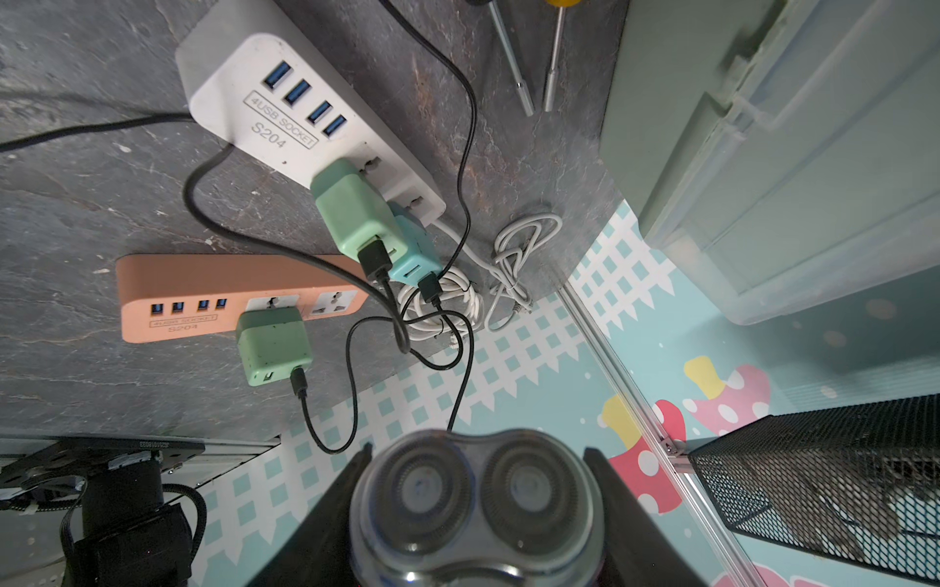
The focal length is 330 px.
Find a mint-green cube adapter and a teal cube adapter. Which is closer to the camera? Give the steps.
Mint-green cube adapter: pixel (269, 333), depth ≈ 24.1 cm
Teal cube adapter: pixel (419, 261), depth ≈ 21.1 cm
Comparison: 21.1 < 24.1
Answer: teal cube adapter
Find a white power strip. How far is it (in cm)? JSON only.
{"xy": [269, 94], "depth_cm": 13.4}
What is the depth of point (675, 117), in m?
0.216
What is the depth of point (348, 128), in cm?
16.3
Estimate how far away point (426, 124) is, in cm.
22.2
